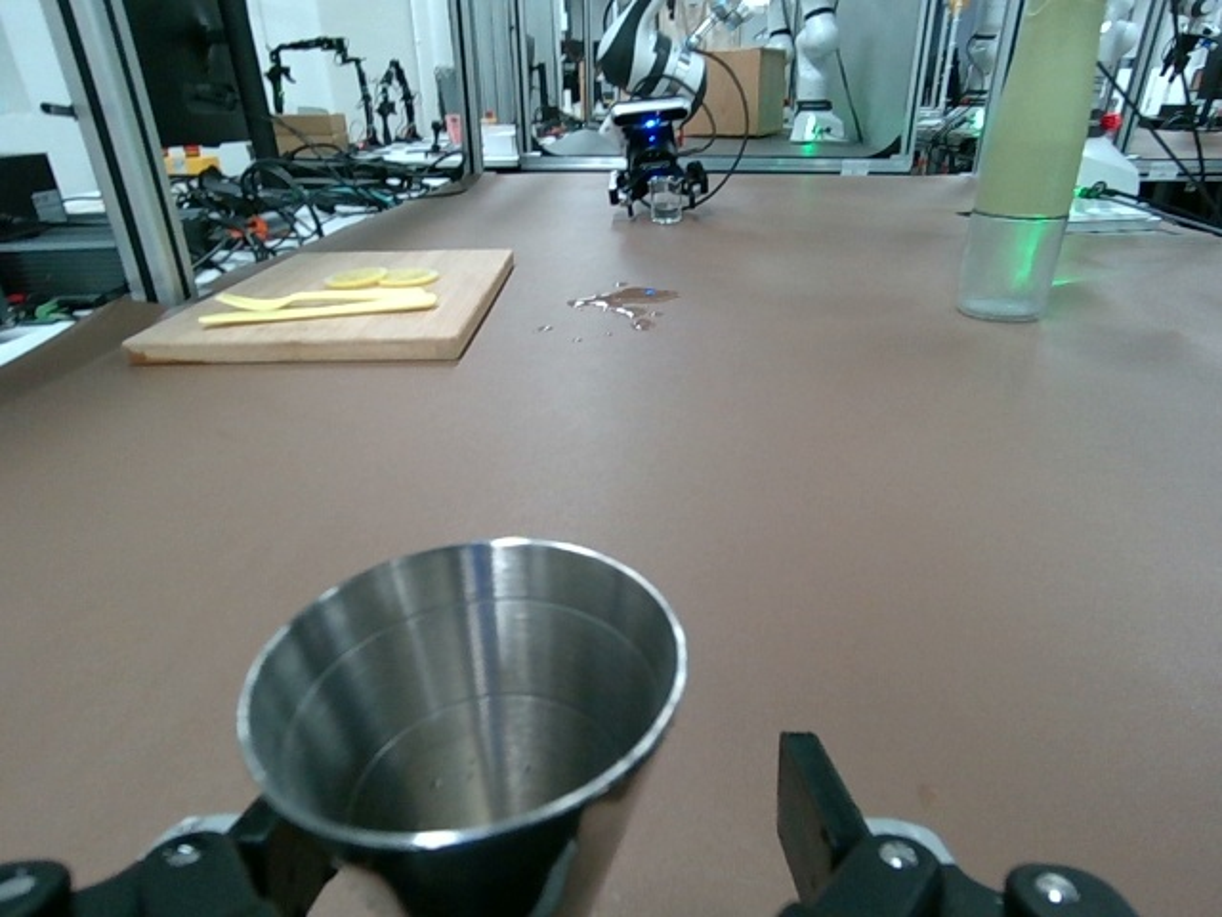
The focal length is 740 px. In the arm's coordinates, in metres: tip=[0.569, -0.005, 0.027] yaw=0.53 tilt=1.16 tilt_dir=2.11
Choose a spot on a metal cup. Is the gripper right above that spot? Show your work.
Metal cup: at (463, 717)
Going straight down, the gripper lands at: (582, 864)
Error right in the image ≈ -0.015 m
Error up in the image ≈ -0.024 m, ignoring height (the point only appears above the landing spot because of the viewpoint)
Image right, in the arm's axes = (cos(yaw), sin(yaw)) = (cos(0.53), sin(0.53)) = (0.863, 0.506)
Image up, in the arm's axes = (-sin(yaw), cos(yaw)) = (-0.506, 0.863)
Move = error right × image right + error up × image up = -0.015 × (0.863, 0.506) + (-0.024) × (-0.506, 0.863) = (-0.001, -0.028) m
Goal = tip + move = (0.569, -0.005) + (-0.001, -0.028) = (0.568, -0.033) m
Length of the move = √((-0.001)² + (-0.028)²) = 0.028 m
Lined up (within 0.02 m)? 0.028 ≥ 0.02, so no
